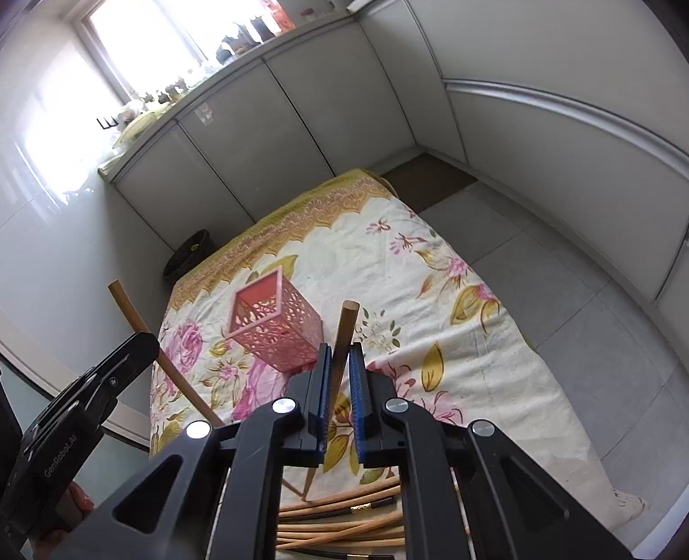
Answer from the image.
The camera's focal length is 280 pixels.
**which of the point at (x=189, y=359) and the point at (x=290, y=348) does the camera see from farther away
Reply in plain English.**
Between the point at (x=189, y=359) and the point at (x=290, y=348), the greater distance from the camera belongs to the point at (x=189, y=359).

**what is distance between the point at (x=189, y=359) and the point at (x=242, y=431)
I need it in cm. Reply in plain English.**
Measured point to point, the point at (x=189, y=359) and the point at (x=242, y=431) are 47.8 cm apart.

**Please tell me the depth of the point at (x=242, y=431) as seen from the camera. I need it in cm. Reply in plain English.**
Relative to the camera, the point at (x=242, y=431) sits at a depth of 6.8 cm.

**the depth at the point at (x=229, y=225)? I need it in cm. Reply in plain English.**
From the lens, the point at (x=229, y=225) is about 112.4 cm away.

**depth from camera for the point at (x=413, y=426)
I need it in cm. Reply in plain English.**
The point at (x=413, y=426) lies at roughly 7.2 cm from the camera.

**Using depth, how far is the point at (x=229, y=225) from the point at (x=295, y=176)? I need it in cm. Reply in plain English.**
As the crow flies, the point at (x=229, y=225) to the point at (x=295, y=176) is 35.5 cm.

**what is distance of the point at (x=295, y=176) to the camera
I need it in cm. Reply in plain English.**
Looking through the camera, the point at (x=295, y=176) is about 108.7 cm away.

